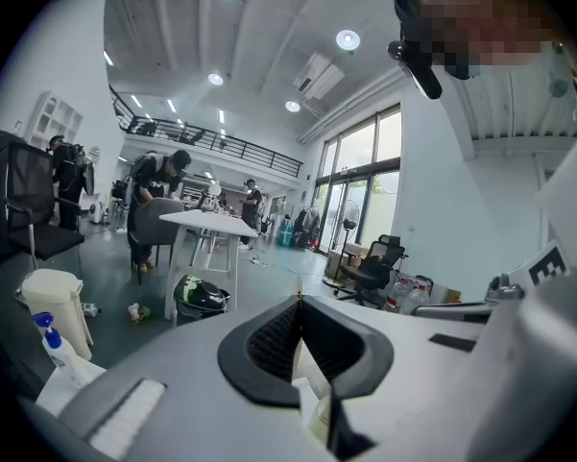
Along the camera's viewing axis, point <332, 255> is 2.7 metres out.
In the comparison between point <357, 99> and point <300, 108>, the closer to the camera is point <357, 99>.
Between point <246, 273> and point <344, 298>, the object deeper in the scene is point <246, 273>.
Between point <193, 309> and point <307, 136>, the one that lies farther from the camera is point <307, 136>.
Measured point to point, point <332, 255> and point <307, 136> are 5.1 metres apart.
